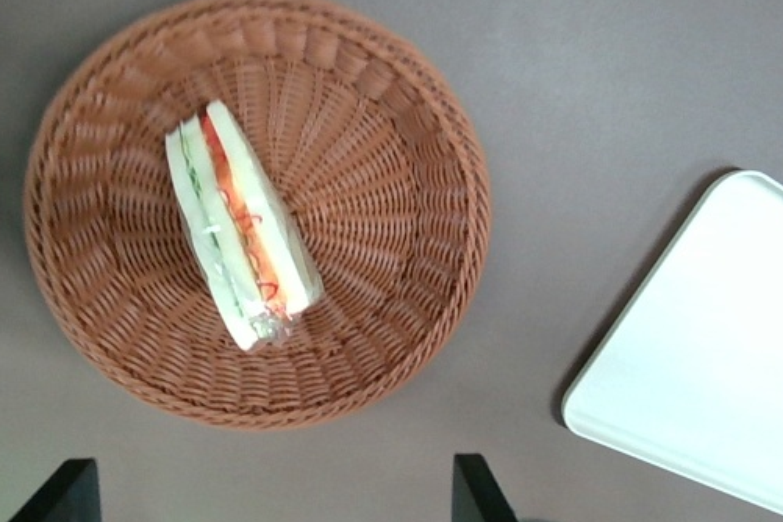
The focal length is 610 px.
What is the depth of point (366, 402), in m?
0.44
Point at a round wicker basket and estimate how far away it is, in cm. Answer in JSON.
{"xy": [132, 350], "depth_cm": 41.7}
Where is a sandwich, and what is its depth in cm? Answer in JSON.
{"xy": [241, 230], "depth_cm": 34.6}
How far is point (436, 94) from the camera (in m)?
0.37
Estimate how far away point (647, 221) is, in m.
0.48
